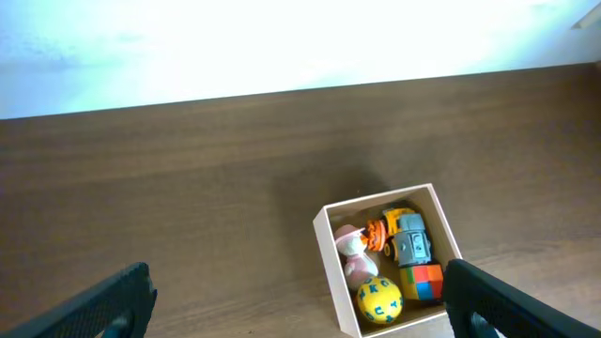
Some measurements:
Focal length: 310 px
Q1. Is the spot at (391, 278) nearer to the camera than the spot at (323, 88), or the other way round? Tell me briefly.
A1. Closer: the spot at (391, 278)

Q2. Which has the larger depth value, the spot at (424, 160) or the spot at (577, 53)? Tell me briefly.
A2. Probably the spot at (577, 53).

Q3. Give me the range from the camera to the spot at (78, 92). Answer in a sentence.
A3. It's 53.9 centimetres away.

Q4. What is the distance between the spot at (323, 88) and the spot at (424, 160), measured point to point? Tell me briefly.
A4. Around 26.4 centimetres, point to point.

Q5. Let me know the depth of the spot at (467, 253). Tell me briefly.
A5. Estimated at 56.5 centimetres.

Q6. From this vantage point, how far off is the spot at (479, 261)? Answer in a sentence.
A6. Its depth is about 56.2 centimetres.

